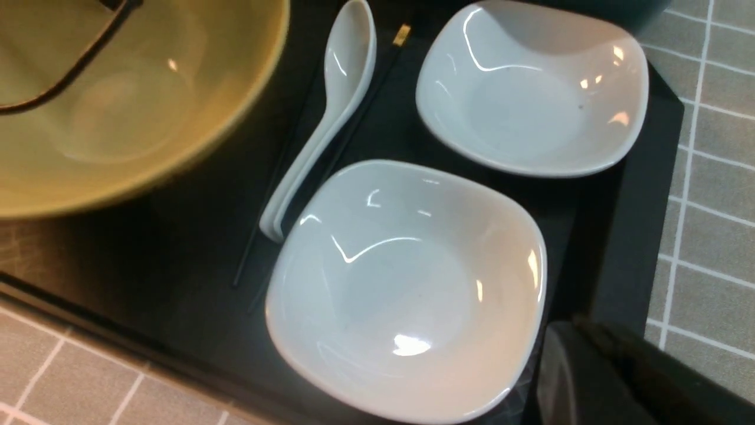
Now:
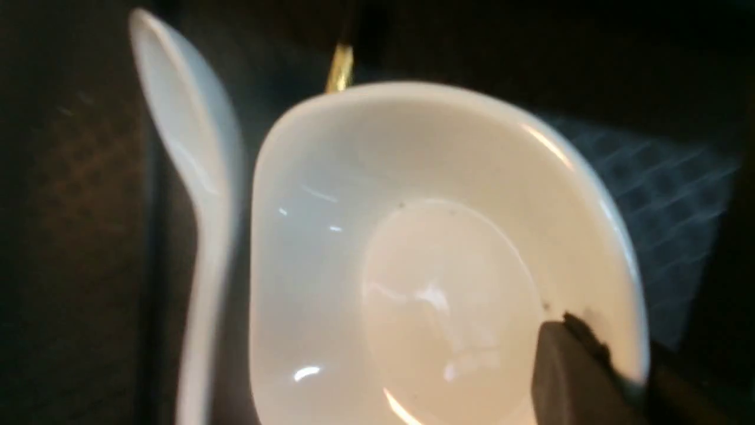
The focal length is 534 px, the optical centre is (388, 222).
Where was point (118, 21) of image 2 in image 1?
out of view
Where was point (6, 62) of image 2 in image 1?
out of view
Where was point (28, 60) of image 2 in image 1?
out of view
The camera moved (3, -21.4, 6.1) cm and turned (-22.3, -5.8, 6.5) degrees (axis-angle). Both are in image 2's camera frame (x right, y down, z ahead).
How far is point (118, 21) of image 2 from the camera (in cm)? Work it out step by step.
In image 1: out of view, so can't triangulate
Depth ≈ 25.6 cm
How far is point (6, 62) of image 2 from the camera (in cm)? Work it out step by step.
In image 1: out of view, so can't triangulate
Depth ≈ 26.2 cm
